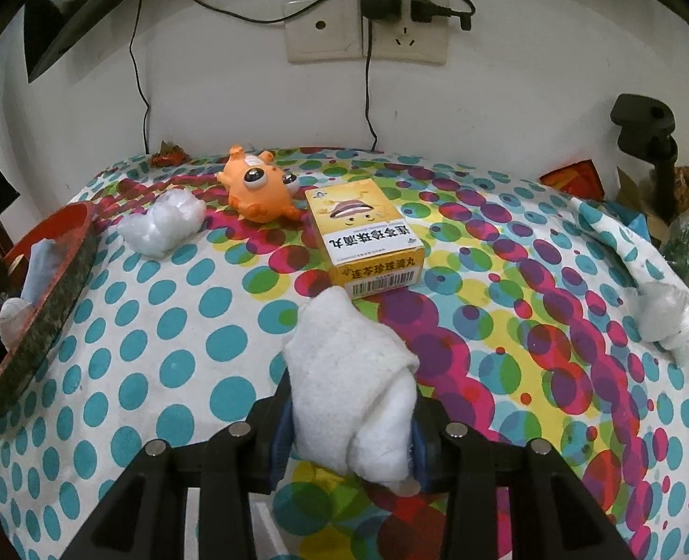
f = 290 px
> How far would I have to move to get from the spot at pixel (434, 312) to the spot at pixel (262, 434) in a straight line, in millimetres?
Approximately 117 millimetres.
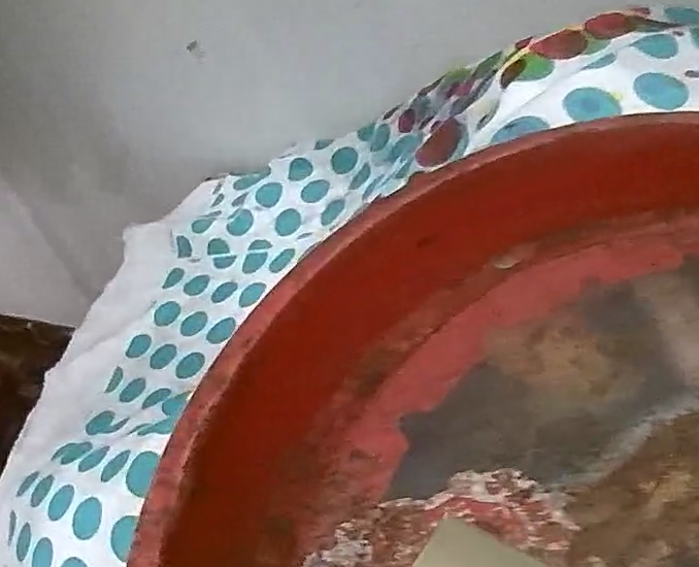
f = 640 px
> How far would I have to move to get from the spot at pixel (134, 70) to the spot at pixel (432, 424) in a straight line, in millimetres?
Approximately 553 millimetres.
